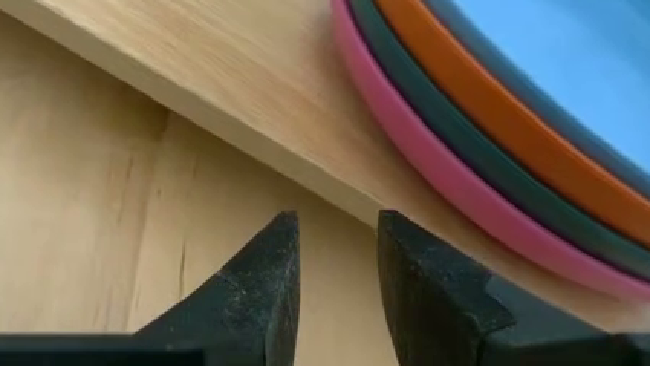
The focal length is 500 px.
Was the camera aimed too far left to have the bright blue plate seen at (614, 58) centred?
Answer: Yes
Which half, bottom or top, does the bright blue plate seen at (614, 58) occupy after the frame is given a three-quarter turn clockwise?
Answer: Top
